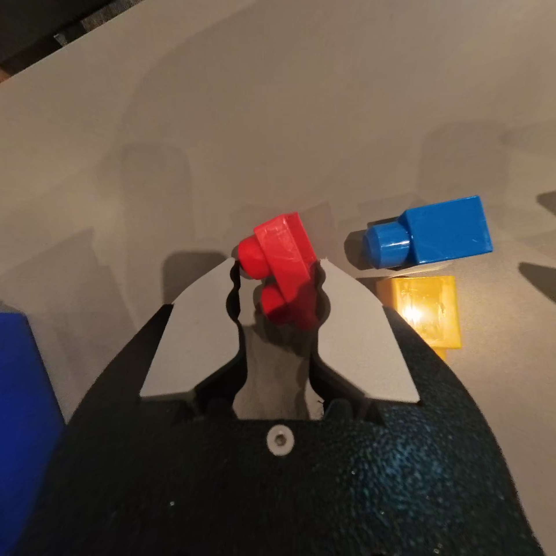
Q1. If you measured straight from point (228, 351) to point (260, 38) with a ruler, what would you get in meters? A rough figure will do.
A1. 0.24 m

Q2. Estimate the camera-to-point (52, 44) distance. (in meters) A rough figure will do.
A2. 0.21 m

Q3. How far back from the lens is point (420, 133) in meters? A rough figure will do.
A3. 0.16 m

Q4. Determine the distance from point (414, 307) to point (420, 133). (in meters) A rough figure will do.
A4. 0.12 m

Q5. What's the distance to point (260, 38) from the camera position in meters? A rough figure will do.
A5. 0.18 m

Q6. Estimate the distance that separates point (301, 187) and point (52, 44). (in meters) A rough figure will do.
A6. 0.27 m

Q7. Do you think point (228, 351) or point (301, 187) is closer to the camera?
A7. point (228, 351)

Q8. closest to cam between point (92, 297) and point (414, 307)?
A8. point (414, 307)

